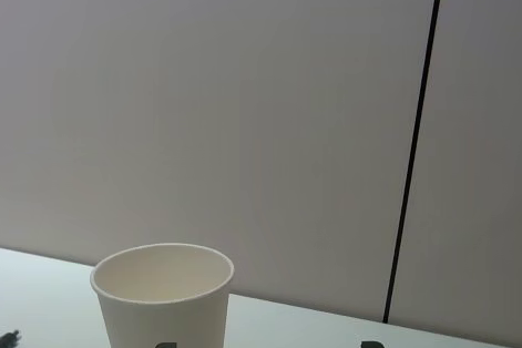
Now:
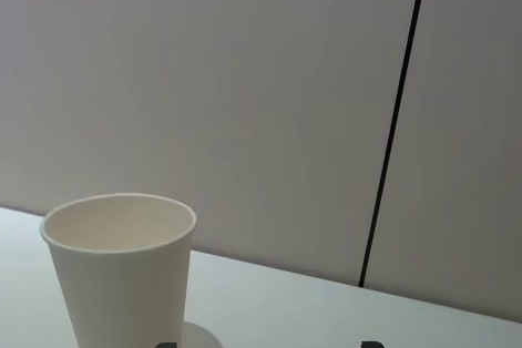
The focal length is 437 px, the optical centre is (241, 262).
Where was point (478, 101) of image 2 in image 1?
[490, 144]
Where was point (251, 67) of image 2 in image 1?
[272, 120]
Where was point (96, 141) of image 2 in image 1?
[126, 191]
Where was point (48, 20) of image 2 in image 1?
[82, 84]
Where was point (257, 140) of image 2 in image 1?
[280, 186]
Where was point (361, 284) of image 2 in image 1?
[386, 320]
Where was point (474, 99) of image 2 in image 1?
[486, 142]
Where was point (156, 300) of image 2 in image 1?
[197, 345]
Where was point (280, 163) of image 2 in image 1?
[303, 207]
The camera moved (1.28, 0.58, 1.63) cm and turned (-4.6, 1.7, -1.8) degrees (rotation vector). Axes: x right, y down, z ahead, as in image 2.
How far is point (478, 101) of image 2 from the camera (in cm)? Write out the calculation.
In image 1: (490, 144)
Lens distortion: small
With the camera's turn undone = (490, 144) rotated by (4.6, -1.7, 1.8) degrees = (483, 116)
Disparity in y = 116 − 101 = 15 px
Pixels from centre = 116 − 262 = -146 px
Depth = (focal length × move down − pixels from centre × move ahead) ÷ disparity = (437 × 0.58 − (-146) × 1.63) ÷ 15 = (253.46 − (-237.98)) ÷ 15 = 491.44 ÷ 15 = 32.8 cm
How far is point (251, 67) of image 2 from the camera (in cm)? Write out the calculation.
In image 1: (272, 120)
Lens distortion: small
With the camera's turn undone = (272, 120) rotated by (4.6, -1.7, 1.8) degrees = (265, 81)
Disparity in x = 265 − 251 = 14 px
Pixels from centre = 265 − 241 = 24 px
Depth = (focal length × move right − pixels from centre × move ahead) ÷ disparity = (437 × 1.28 − 24 × 1.63) ÷ 14 = (559.36 − 39.12) ÷ 14 = 520.24 ÷ 14 = 37.2 cm
